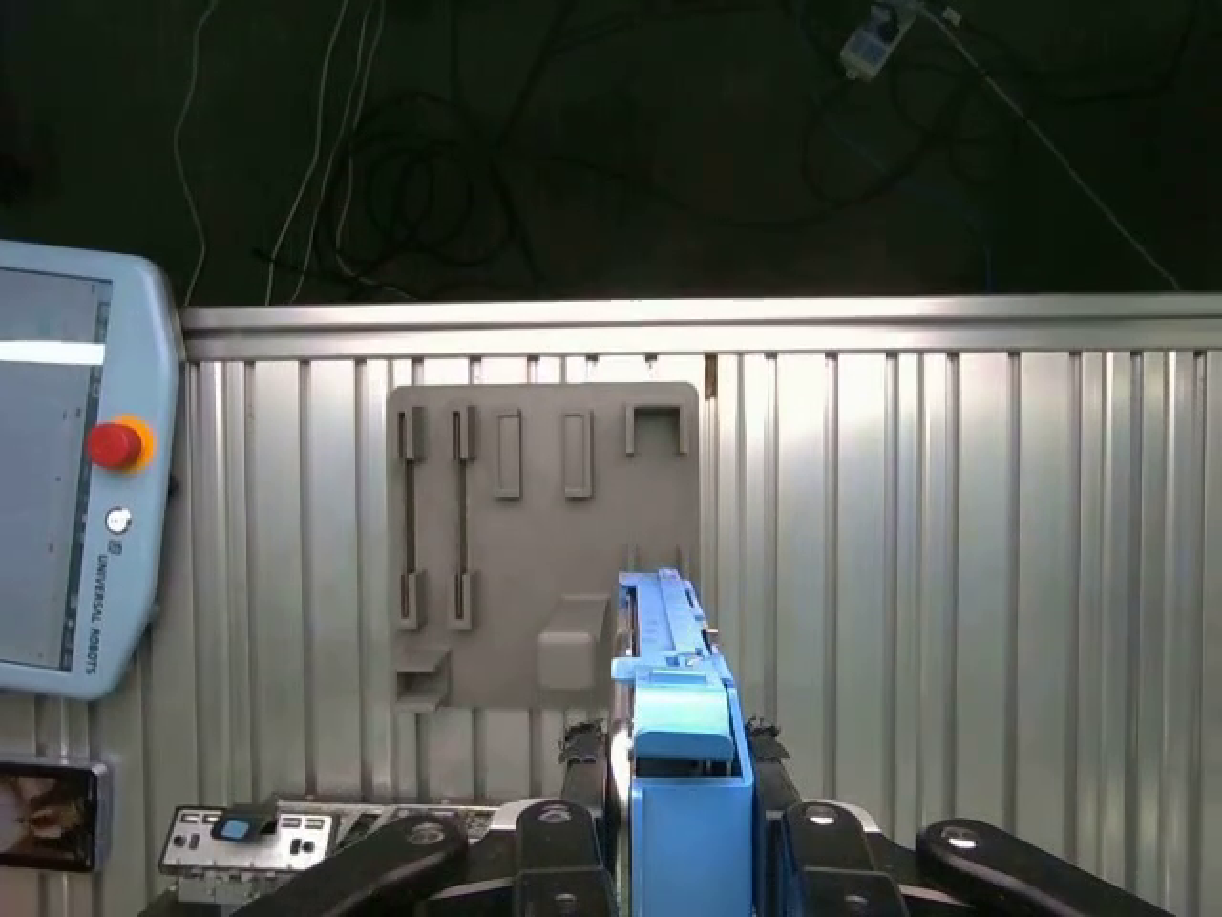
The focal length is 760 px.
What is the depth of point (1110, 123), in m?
1.277
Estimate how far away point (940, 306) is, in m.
0.493
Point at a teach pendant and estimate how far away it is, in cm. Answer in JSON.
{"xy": [77, 497], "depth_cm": 49.3}
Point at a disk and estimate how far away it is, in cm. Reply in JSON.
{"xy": [667, 640], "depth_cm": 17.5}
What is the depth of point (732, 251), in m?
1.315
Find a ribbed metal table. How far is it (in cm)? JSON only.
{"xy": [955, 575], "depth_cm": 49.9}
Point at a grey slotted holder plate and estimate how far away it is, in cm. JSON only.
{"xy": [545, 545], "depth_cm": 50.3}
